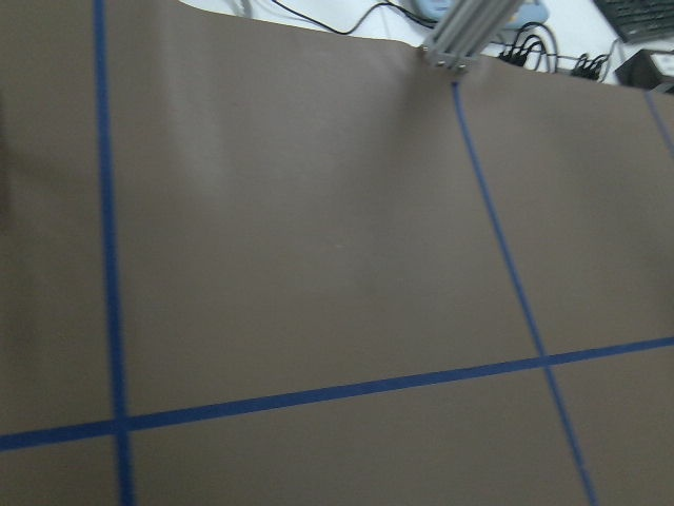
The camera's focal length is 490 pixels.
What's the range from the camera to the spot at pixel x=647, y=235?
64.7 cm.
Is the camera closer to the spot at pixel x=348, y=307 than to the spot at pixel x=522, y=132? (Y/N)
Y.
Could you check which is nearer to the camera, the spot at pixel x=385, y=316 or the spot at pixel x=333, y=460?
The spot at pixel x=333, y=460.
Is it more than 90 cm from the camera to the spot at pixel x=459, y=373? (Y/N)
N.
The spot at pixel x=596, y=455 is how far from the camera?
48.6 cm.
